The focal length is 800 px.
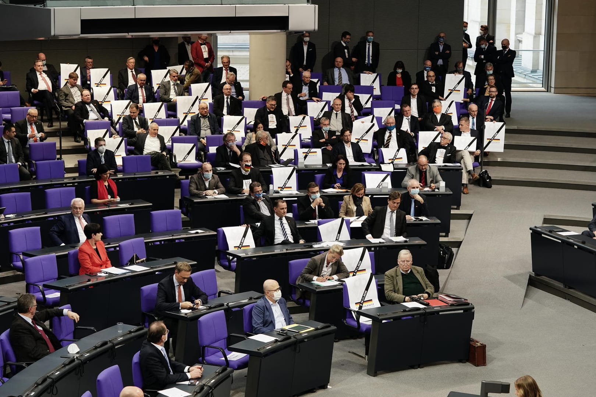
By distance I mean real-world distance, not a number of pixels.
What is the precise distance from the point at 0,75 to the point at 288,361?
35.0 feet

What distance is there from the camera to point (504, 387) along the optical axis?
17.9 ft

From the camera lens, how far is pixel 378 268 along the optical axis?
409 inches

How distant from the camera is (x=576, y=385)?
8039mm

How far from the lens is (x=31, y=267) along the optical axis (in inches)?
339

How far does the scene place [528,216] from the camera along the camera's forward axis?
42.4ft

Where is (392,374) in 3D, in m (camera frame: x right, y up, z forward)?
(0.99, -1.85, 8.35)

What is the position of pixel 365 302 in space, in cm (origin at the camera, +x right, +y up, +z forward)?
(76, -117, 896)

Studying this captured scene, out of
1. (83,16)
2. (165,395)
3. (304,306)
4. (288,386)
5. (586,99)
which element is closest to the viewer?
(165,395)

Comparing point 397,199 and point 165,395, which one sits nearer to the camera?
point 165,395

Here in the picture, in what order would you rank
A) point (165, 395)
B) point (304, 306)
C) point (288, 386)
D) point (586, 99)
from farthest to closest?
point (586, 99) → point (304, 306) → point (288, 386) → point (165, 395)

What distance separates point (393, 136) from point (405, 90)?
401 cm

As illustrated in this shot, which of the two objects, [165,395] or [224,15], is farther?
[224,15]

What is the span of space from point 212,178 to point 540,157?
7.35m

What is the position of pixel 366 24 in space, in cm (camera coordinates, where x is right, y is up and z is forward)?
(168, 423, 1934)

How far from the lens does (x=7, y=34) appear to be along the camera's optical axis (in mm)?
10812

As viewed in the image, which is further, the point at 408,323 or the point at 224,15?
the point at 224,15

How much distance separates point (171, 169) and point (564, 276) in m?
6.81

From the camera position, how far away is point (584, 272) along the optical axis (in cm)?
1000

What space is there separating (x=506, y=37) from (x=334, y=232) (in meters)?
13.4

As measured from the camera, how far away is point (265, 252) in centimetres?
978

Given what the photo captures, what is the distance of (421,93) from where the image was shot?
16.9m

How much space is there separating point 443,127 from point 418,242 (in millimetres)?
4809
